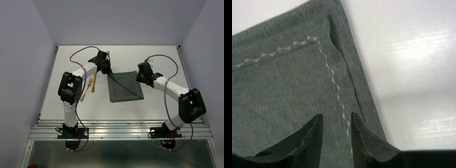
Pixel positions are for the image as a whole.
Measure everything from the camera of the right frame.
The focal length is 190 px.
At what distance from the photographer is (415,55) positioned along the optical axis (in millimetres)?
213

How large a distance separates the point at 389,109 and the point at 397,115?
0.01m

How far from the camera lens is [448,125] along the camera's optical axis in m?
0.21

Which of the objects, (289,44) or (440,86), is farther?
(289,44)

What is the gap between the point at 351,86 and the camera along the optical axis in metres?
0.22

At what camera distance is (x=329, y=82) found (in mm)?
228

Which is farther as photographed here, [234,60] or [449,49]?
[234,60]

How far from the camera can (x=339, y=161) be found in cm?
23.4

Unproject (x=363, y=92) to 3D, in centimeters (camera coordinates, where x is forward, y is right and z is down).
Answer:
(22.1, 2.3, 0.9)

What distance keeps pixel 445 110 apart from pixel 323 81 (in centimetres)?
14.5

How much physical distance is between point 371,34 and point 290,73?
110 mm

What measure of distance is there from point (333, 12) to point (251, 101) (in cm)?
15.8

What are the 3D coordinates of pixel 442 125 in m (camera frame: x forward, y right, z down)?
(0.212, 0.112, 0.048)

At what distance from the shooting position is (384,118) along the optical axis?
0.735 ft

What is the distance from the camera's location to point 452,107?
208 millimetres

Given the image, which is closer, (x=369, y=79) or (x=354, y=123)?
(x=354, y=123)

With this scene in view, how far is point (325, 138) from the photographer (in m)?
0.23

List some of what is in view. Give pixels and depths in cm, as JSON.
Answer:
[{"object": "napkin", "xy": [275, 88], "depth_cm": 24.4}]
